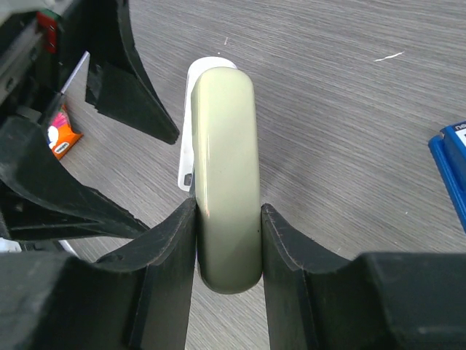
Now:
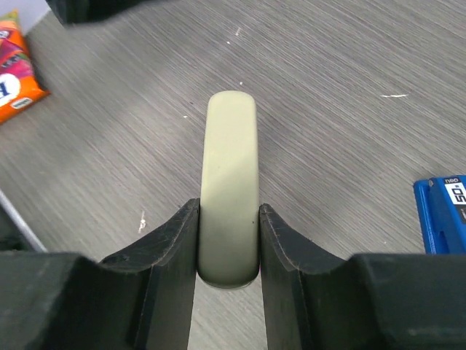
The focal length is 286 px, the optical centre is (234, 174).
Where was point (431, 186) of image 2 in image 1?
[443, 138]
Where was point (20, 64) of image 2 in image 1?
[58, 116]
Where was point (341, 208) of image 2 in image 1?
[351, 184]
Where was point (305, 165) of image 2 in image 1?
[306, 148]
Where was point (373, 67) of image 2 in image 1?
[361, 35]
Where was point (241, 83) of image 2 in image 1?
hidden
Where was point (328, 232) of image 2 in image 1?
[340, 211]
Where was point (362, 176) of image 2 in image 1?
[367, 146]
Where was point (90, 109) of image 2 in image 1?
[113, 140]
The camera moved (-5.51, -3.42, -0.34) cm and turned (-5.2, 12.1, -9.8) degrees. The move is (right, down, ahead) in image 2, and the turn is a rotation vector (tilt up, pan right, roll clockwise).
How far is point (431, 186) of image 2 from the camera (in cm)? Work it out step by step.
In image 1: (443, 138)
Lens distortion: small
Without the rotation = (443, 138) rotated by (5.2, -12.1, 9.8) degrees = (368, 145)
Shift in x = 368 - 431 = -63 px
Pixels from centre = 368 - 234 = 134 px
Depth = (focal length * move right - pixels from centre * move ahead) / shift = (286 * (-5.51) - 134 * (-0.34)) / (-63) = (-1575.86 - (-45.56)) / (-63) = -1530.3 / (-63) = 24.3 cm
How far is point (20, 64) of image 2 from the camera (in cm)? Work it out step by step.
In image 1: (58, 116)
Lens distortion: small
Without the rotation = (58, 116) rotated by (5.2, -12.1, 9.8) degrees = (-28, 34)
Shift in x = -28 - 20 = -48 px
Pixels from centre = -28 - 234 = -262 px
Depth = (focal length * move right - pixels from centre * move ahead) / shift = (286 * (-5.51) - (-262) * (-0.34)) / (-48) = (-1575.86 - 89.08) / (-48) = -1664.94 / (-48) = 34.7 cm
